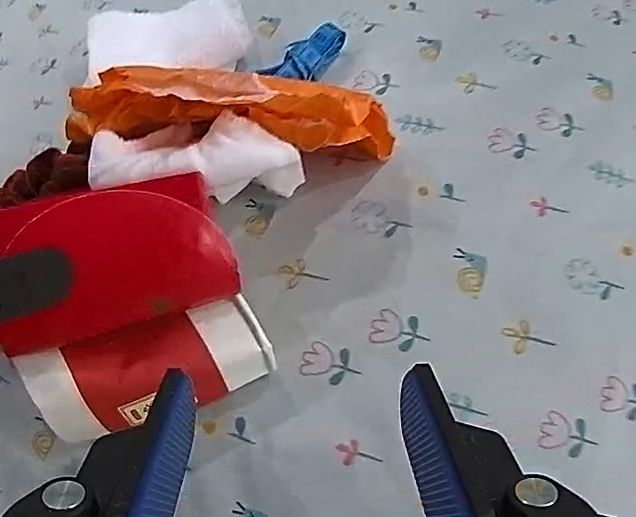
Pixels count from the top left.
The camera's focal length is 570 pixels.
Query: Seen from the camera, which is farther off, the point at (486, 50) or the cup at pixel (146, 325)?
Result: The point at (486, 50).
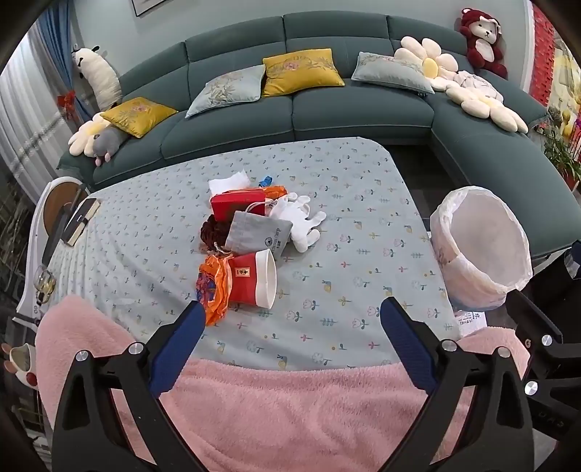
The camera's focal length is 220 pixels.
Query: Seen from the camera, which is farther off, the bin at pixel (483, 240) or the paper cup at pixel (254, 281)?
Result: The bin.
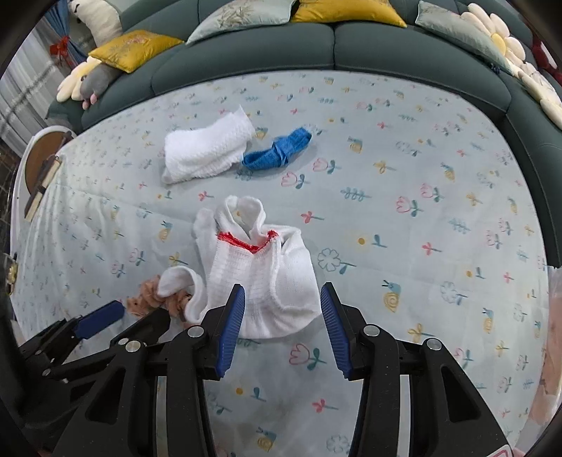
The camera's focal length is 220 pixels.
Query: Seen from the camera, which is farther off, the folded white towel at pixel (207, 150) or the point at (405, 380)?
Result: The folded white towel at pixel (207, 150).
